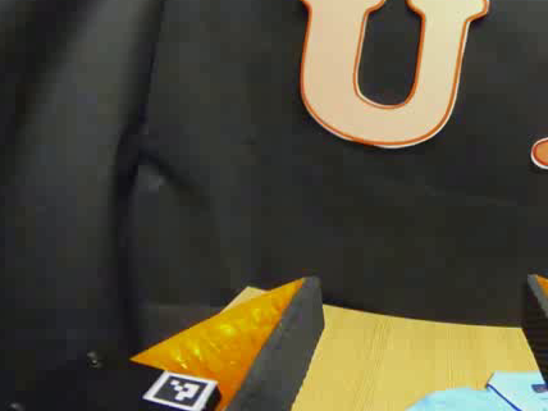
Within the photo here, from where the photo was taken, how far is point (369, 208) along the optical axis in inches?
28.32

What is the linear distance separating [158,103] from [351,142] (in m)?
0.37

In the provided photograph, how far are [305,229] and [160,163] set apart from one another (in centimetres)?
31.4

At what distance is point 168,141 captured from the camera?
0.77 metres

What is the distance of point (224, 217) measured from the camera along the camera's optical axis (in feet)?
2.75

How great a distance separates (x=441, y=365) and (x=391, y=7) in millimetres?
694

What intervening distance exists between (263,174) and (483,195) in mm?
409

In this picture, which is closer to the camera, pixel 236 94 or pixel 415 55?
pixel 415 55

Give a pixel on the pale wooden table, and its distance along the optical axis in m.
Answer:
(401, 370), 0.602 m

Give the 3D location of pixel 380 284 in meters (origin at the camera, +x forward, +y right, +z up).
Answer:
(0.769, 0.196, -0.179)

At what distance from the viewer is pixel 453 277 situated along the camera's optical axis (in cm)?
69.9

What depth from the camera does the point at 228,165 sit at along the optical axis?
31.74 inches

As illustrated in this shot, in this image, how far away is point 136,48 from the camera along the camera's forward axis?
65.7 cm

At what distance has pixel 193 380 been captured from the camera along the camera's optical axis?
95mm

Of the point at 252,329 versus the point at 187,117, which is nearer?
the point at 252,329

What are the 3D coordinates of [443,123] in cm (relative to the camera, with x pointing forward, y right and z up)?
(60.7, 27.2, 14.9)

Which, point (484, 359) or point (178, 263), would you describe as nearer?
point (484, 359)

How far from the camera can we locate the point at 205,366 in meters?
0.11
